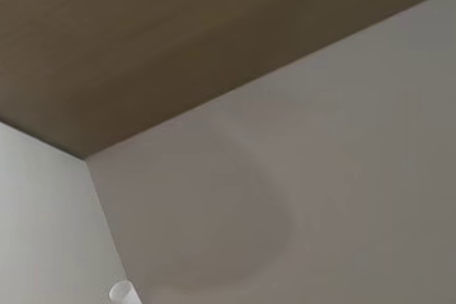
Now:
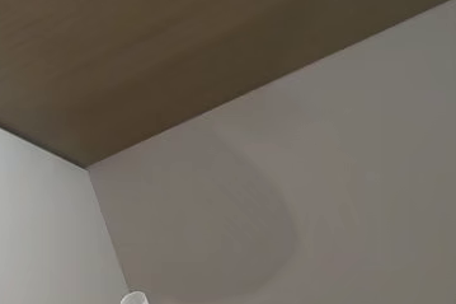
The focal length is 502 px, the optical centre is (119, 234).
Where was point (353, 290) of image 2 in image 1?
[345, 278]
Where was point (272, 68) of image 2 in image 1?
[266, 60]
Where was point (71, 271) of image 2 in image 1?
[70, 260]
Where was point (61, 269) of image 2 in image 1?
[60, 258]
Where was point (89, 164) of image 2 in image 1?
[87, 155]
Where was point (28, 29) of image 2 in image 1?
[26, 27]
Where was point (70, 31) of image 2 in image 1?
[67, 27]
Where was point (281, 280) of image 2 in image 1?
[275, 268]
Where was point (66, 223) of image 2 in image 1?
[65, 213]
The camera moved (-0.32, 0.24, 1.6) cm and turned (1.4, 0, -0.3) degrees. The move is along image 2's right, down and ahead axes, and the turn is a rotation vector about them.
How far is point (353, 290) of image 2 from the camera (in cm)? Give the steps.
Match in image 1: (345, 278)
Lens distortion: small
Without the rotation = (345, 278) rotated by (-1.4, 0, 0.3) degrees = (345, 292)
Parallax in x = 345 - 353 = -8 px, too small to triangulate
Depth ~ 63.7 cm
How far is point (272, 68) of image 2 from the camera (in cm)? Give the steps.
Match in image 1: (266, 60)
Lens distortion: small
Without the rotation = (266, 60) rotated by (-1.4, 0, 0.3) degrees = (266, 74)
Parallax in x = 266 - 272 = -6 px, too small to triangulate
Depth ~ 63.8 cm
